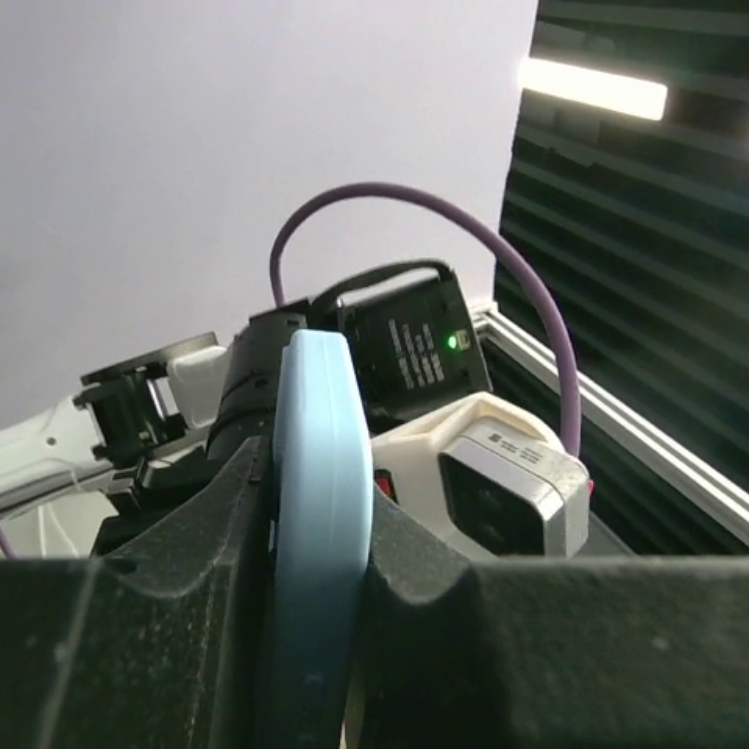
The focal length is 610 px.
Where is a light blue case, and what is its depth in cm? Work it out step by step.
Pixel: (323, 464)
Edges: (276, 539), (370, 542)
Size in pixels = √((370 - 276)² + (542 - 539)²) = 94 px
True size ≈ 1.3 cm
Distance from the camera = focal length · true size / size in pixels = 610 · 1.3 / 94 = 8.4 cm
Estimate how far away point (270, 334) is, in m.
0.281
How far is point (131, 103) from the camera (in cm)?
61.9
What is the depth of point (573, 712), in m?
0.030
